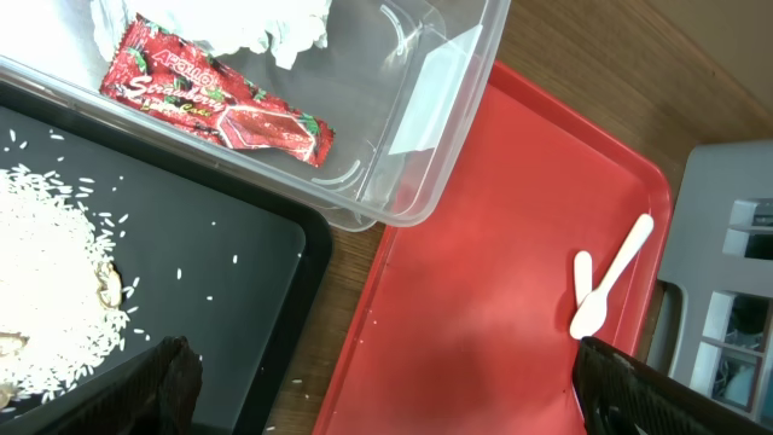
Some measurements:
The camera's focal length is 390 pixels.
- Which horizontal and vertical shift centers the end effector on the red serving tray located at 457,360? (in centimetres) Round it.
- 6 cm right and 18 cm down
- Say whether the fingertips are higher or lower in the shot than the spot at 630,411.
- higher
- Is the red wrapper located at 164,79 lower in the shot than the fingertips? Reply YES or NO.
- NO
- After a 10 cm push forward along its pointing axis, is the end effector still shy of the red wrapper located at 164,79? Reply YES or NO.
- YES
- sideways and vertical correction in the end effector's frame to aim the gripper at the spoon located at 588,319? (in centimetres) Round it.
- 19 cm right and 17 cm down
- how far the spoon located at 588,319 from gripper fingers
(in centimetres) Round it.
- 33 cm
